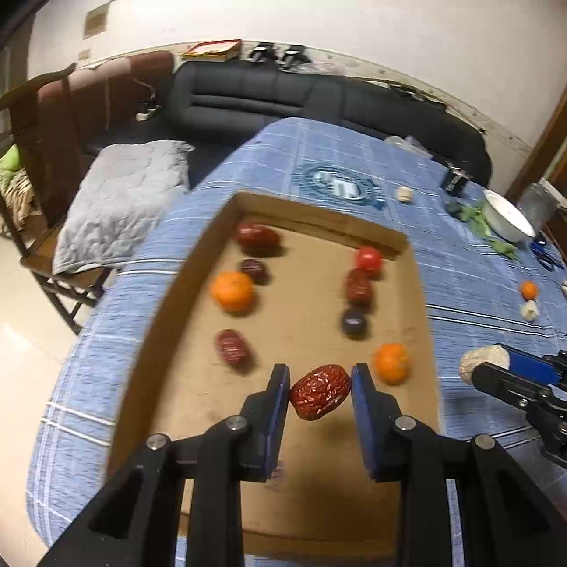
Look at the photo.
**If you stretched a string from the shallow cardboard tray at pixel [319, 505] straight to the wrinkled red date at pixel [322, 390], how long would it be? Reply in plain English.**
Straight-line distance, the shallow cardboard tray at pixel [319, 505] to the wrinkled red date at pixel [322, 390]: 4.0in.

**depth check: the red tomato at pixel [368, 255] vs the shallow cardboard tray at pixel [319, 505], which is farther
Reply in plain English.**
From the camera's viewpoint, the farther of the red tomato at pixel [368, 255] and the shallow cardboard tray at pixel [319, 505] is the red tomato.

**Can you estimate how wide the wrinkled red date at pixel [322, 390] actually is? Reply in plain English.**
The wrinkled red date at pixel [322, 390] is roughly 0.7in across.

